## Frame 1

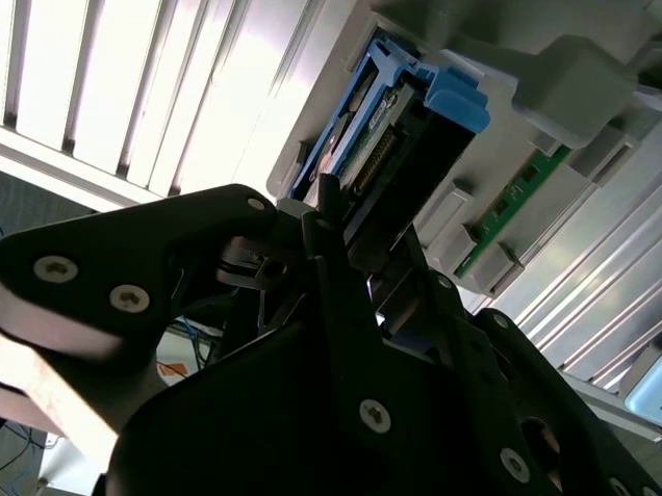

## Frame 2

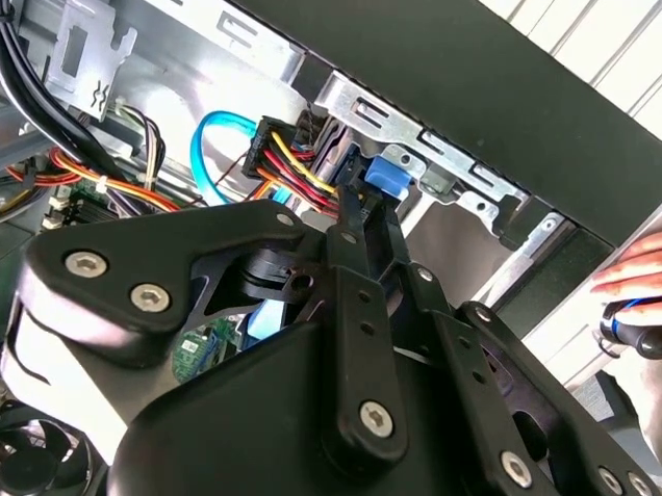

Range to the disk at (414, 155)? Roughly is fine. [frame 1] Roughly 5 inches
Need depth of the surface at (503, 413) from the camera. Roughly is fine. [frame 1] Roughly 3 inches
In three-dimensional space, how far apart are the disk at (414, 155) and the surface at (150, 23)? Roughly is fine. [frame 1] Roughly 9 inches
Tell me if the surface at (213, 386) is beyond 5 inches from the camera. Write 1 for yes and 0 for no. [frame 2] 0
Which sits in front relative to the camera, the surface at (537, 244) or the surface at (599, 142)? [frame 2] The surface at (599, 142)
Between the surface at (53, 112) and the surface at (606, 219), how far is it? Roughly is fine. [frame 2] Roughly 9 inches
